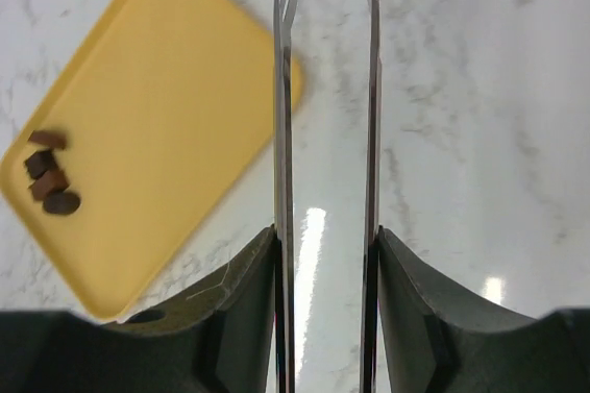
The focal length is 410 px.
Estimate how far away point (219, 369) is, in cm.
6.8
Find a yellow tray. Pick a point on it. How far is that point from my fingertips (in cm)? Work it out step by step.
Where the fingertips would meet: pixel (326, 238), depth ≈ 14.9 cm
Yellow tray: pixel (161, 102), depth ≈ 38.3 cm
Forward = object depth - fingertip depth = 38.3 - 14.9 = 23.4 cm
Right of the fingertips ≈ -15.9 cm
Down from the fingertips ≈ -9.5 cm
Distance = √(forward² + right² + down²) = √(23.4² + (-15.9)² + (-9.5)²) = 29.8 cm
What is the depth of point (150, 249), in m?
0.378
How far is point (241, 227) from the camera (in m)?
0.354
